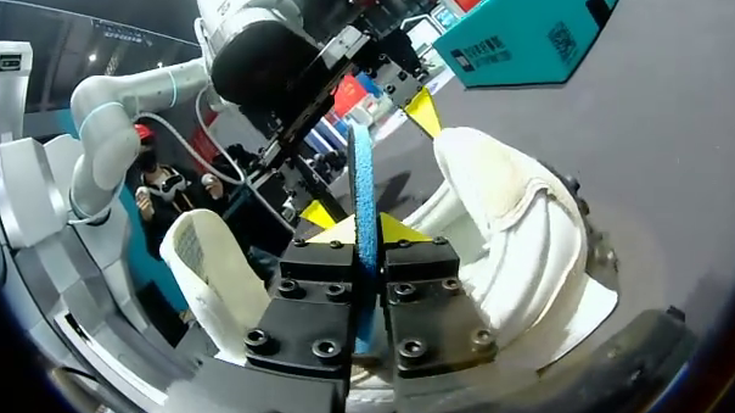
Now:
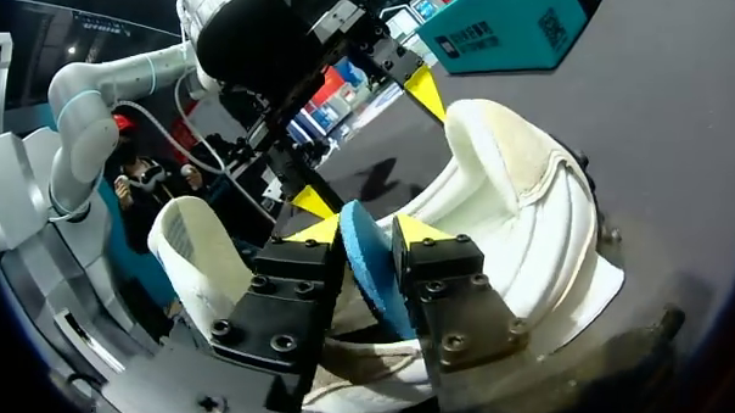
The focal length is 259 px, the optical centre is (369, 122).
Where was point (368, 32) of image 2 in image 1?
[372, 57]
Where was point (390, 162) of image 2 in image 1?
[404, 176]
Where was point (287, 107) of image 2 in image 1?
[300, 126]
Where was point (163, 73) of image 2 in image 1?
[184, 87]
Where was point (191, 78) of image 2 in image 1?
[211, 91]
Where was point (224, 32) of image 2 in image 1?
[236, 60]
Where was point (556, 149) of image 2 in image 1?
[537, 177]
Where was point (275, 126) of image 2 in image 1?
[287, 144]
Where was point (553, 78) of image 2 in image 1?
[563, 92]
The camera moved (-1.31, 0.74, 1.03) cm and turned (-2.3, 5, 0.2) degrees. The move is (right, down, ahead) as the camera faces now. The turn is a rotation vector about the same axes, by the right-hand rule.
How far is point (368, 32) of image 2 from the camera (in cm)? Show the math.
In image 1: (372, 57)
Lens distortion: small
With the camera's turn undone = (372, 57) rotated by (2.3, -5, -0.2) degrees = (349, 46)
Shift in x = 349 - 368 = -19 px
Pixels from centre = 349 - 369 = -20 px
Depth = (focal length * move right - pixels from centre * move ahead) / shift = (259 * (-1.31) - (-20) * 1.03) / (-19) = (-339.29 - (-20.6)) / (-19) = -318.69 / (-19) = 16.8 cm
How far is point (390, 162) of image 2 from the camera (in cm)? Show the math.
In image 1: (404, 176)
Lens distortion: small
With the camera's turn undone = (404, 176) rotated by (2.3, -5, -0.2) degrees = (381, 165)
Shift in x = 381 - 390 = -9 px, too small to triangulate
Depth by eye ≈ 45.5 cm
